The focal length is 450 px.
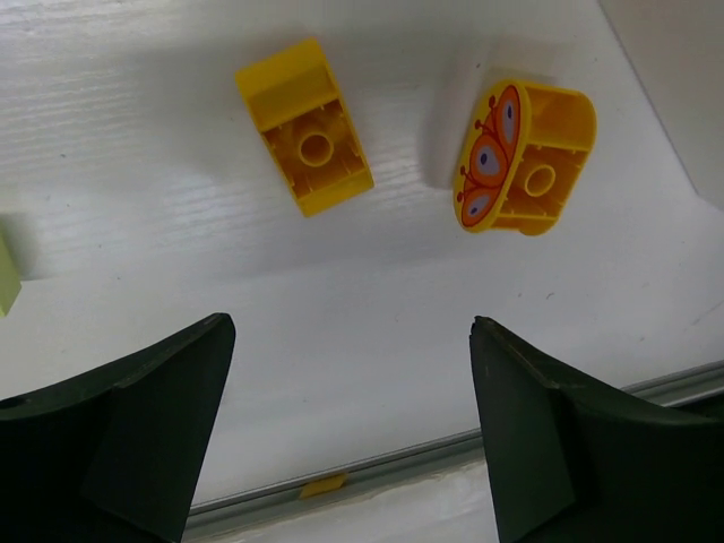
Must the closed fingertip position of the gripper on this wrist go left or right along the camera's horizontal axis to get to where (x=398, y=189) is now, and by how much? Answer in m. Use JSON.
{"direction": "right", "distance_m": 0.023}

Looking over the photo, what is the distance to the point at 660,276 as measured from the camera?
0.297 m

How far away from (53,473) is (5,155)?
13.9 cm

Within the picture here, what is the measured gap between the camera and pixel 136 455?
0.298ft

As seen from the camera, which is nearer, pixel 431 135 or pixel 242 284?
pixel 431 135

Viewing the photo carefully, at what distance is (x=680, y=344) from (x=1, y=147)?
449 millimetres

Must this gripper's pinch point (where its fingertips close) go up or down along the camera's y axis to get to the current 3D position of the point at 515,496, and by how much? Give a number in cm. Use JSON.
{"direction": "down", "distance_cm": 3.3}

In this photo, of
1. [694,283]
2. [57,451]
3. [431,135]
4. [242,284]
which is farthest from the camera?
[694,283]

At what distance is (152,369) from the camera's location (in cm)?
9.7

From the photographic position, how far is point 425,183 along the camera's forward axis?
0.207m

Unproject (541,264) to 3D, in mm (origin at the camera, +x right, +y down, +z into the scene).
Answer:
(105, -7, 260)

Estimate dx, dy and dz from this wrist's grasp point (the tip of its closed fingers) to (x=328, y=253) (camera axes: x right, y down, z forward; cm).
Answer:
(-1.0, -2.7, 6.8)

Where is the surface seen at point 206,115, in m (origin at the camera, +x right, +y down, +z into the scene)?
(-0.058, -0.060, 0.166)

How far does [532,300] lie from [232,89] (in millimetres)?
209

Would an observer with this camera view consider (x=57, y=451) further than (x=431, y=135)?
No

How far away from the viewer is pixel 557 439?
76mm

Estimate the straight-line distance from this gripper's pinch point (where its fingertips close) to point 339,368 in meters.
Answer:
0.125

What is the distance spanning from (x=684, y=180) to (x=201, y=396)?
275 mm

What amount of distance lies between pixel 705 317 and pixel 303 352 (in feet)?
1.033

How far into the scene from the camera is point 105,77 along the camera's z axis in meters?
0.150

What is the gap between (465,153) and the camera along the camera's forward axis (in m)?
0.197

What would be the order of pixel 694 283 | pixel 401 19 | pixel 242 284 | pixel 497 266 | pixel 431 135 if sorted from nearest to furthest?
1. pixel 401 19
2. pixel 431 135
3. pixel 242 284
4. pixel 497 266
5. pixel 694 283

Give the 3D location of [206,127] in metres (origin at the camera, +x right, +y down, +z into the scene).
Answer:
(-0.059, -0.056, 0.168)

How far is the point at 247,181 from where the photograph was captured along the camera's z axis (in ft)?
0.606

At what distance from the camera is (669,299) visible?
1.036 ft

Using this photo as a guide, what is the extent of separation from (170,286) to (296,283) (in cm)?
5.9

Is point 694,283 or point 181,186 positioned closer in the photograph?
point 181,186
